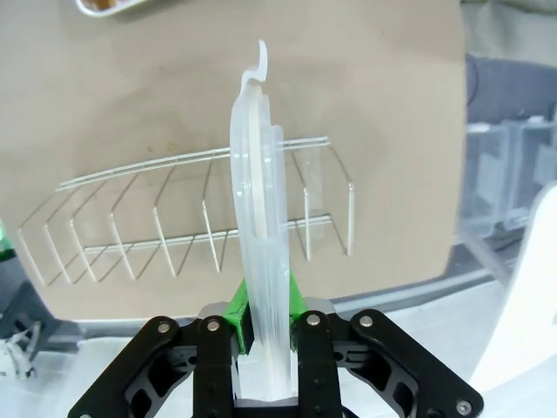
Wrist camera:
Seen from the camera, point column 425, row 337 lies at a depth of 136 cm.
A string stretched from point column 493, row 216 to point column 305, row 236 would measure 137 cm.
Point column 290, row 212 is at a depth of 34 cm.
Comparing point column 305, row 236 with point column 493, row 216, the object at greater depth is point column 493, row 216.
